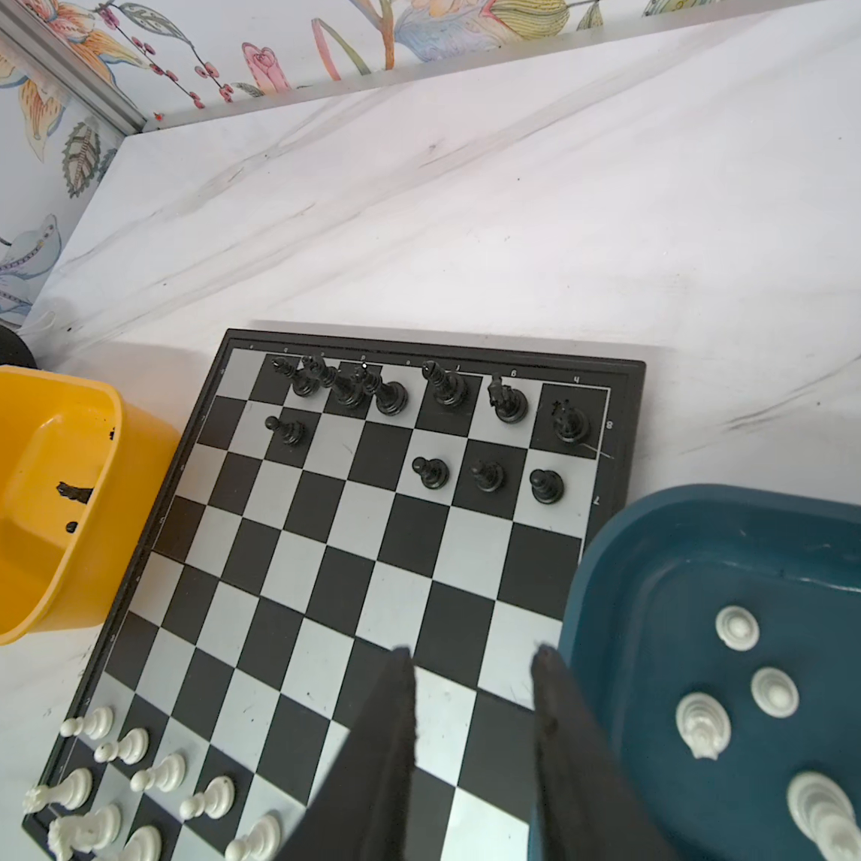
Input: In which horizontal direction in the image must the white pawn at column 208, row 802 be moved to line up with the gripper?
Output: right
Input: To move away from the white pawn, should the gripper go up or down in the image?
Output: up
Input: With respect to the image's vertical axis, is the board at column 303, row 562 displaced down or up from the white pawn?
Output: up
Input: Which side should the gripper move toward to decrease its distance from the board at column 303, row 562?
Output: left
